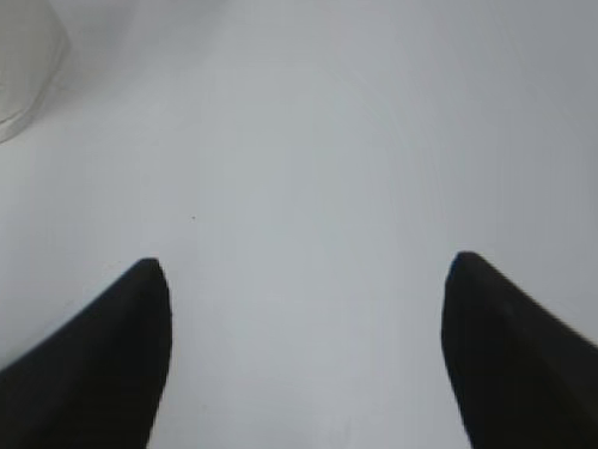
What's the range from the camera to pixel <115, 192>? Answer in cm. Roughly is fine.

37 centimeters or so.

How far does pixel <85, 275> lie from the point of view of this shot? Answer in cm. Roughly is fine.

Somewhere near 34 centimeters.

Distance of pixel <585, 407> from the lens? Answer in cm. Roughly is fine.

Maybe 7 centimeters.

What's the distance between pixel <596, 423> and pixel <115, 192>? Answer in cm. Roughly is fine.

About 34 centimeters apart.

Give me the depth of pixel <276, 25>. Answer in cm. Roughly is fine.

Pixel <276, 25> sits about 44 centimeters away.

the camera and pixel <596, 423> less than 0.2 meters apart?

yep

